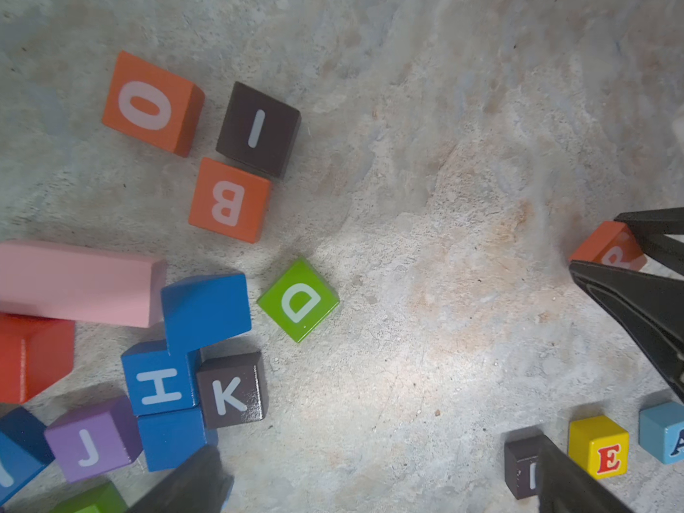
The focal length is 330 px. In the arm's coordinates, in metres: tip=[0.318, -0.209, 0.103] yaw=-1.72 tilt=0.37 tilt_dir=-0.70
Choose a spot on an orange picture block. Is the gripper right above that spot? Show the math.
Orange picture block: at (230, 194)
Where the gripper would land: (350, 340)
Error right in the image ≈ -0.053 m
Error up in the image ≈ 0.073 m
Image right, in the arm's axes = (cos(yaw), sin(yaw)) = (cos(-1.72), sin(-1.72)) = (-0.149, -0.989)
Image up, in the arm's axes = (-sin(yaw), cos(yaw)) = (0.989, -0.149)
Move = error right × image right + error up × image up = -0.053 × (-0.149, -0.989) + 0.073 × (0.989, -0.149) = (0.080, 0.042) m
New position = tip + move = (0.318, -0.209) + (0.080, 0.042) = (0.398, -0.167) m
Distance to move = √(0.080² + 0.042²) = 0.090 m
Lined up (within 0.02 m)? 0.090 ≥ 0.02, so no
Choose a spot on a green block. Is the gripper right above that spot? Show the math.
Green block: at (298, 300)
Where the gripper would land: (350, 340)
Error right in the image ≈ -0.026 m
Error up in the image ≈ 0.026 m
Image right, in the arm's axes = (cos(yaw), sin(yaw)) = (cos(-1.72), sin(-1.72)) = (-0.149, -0.989)
Image up, in the arm's axes = (-sin(yaw), cos(yaw)) = (0.989, -0.149)
Move = error right × image right + error up × image up = -0.026 × (-0.149, -0.989) + 0.026 × (0.989, -0.149) = (0.030, 0.022) m
New position = tip + move = (0.318, -0.209) + (0.030, 0.022) = (0.348, -0.187) m
Distance to move = √(0.030² + 0.022²) = 0.037 m
Lined up (within 0.02 m)? 0.037 ≥ 0.02, so no
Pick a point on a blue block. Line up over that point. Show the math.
Blue block: at (668, 426)
Where the gripper would land: (350, 340)
Error right in the image ≈ 0.208 m
Error up in the image ≈ -0.065 m
Image right, in the arm's axes = (cos(yaw), sin(yaw)) = (cos(-1.72), sin(-1.72)) = (-0.149, -0.989)
Image up, in the arm's axes = (-sin(yaw), cos(yaw)) = (0.989, -0.149)
Move = error right × image right + error up × image up = 0.208 × (-0.149, -0.989) + (-0.065) × (0.989, -0.149) = (-0.095, -0.196) m
New position = tip + move = (0.318, -0.209) + (-0.095, -0.196) = (0.223, -0.405) m
Distance to move = √((-0.095)² + (-0.196)²) = 0.218 m
Lined up before the move (within 0.02 m)? 0.218 ≥ 0.02, so no
